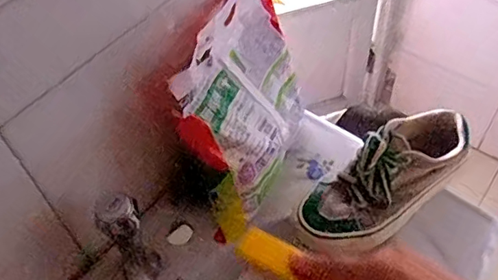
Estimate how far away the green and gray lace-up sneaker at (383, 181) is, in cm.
58.4
